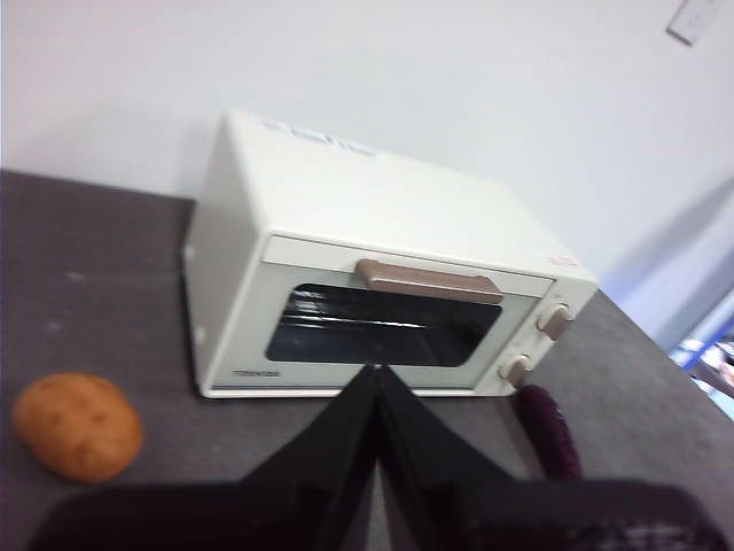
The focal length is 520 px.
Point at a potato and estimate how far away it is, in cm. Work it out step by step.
Location: (79, 426)
Opposite edges: (40, 379), (119, 473)
Span in the image = √((119 - 40)² + (473 - 379)²) = 123 px
Real span ≈ 8.8 cm
Distance = focal length · real span / span in the image = 520 · 8.8 / 123 = 37.2 cm
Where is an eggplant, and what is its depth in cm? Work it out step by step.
Location: (551, 431)
Opposite edges: (530, 442), (567, 424)
Span in the image = √((567 - 530)² + (442 - 424)²) = 41 px
Real span ≈ 4.6 cm
Distance = focal length · real span / span in the image = 520 · 4.6 / 41 = 58.3 cm
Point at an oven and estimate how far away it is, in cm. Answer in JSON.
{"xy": [379, 277], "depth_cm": 38.4}
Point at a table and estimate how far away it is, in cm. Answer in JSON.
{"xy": [80, 277], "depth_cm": 53.0}
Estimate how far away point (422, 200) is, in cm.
50.6
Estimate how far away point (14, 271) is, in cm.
50.1
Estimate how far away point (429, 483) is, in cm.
7.5
